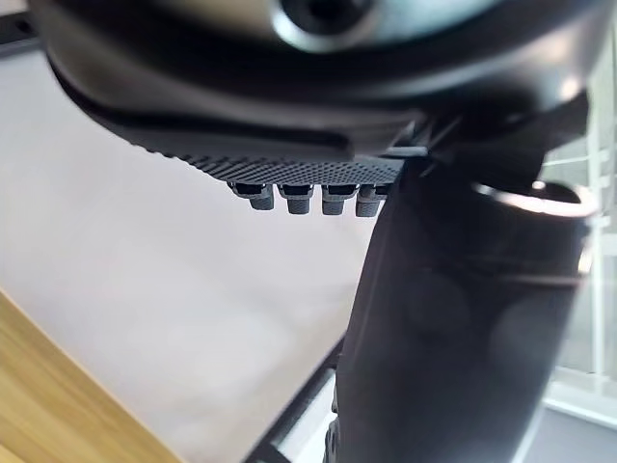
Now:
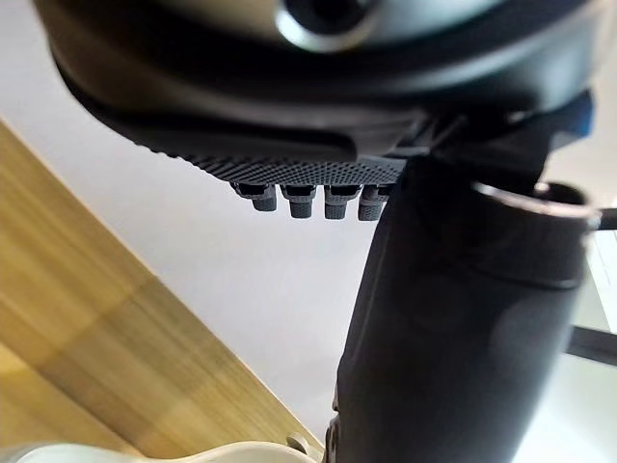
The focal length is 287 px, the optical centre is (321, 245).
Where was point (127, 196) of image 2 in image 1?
[27, 291]
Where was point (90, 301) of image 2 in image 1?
[7, 373]
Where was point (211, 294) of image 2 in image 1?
[90, 353]
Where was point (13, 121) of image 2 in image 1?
out of view
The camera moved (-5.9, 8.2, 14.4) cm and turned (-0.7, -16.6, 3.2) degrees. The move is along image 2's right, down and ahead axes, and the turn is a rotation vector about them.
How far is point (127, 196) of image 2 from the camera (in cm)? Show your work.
Match in image 1: (27, 291)
Lens distortion: small
Without the rotation = (27, 291) rotated by (0.7, 16.6, -3.2) degrees = (164, 290)
Shift in y = 290 − 196 = 94 px
Pixels from centre = 290 − 245 = 45 px
Depth = (focal length × move down − pixels from centre × move ahead) ÷ shift = (287 × 8.2 − 45 × 14.4) ÷ 94 = (2353.4 − 648) ÷ 94 = 1705.4 ÷ 94 = 18.1 cm
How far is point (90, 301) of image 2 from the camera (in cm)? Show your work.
Match in image 1: (7, 373)
Lens distortion: too large to triangulate
Depth by eye ≈ 13.4 cm
